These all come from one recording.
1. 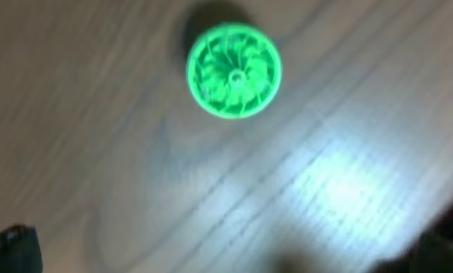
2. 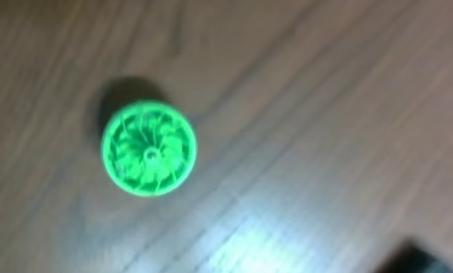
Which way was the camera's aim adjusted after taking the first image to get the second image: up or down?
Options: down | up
up
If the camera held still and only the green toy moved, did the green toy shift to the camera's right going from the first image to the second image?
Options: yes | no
no
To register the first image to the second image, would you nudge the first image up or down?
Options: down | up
down
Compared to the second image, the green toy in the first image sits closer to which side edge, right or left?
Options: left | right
right
